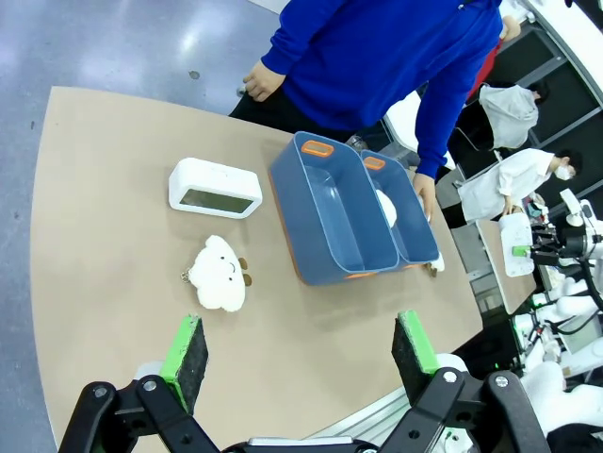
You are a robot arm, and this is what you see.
Query: What is the distance between the camera and the spot at <415, 420>?
Result: ~0.078 meters.
Query: Find the depth of the spot at <240, 13>.
Result: ~2.594 meters.
Query: what is distance of the spot at <300, 303> to the camera
Result: ~0.569 meters.
Query: How far is the spot at <62, 19> located from the spot at <300, 303>?
Result: ~2.149 meters.
Query: ok so the spot at <220, 329> and the spot at <152, 35>, which one is further away from the camera in this shot
Result: The spot at <152, 35>.
Query: Work out how far the spot at <220, 329> is from the spot at <240, 13>.
Result: ~3.016 meters.
Query: Check whether the spot at <62, 19> lies at a greater depth than the spot at <90, 95>.
Result: Yes.
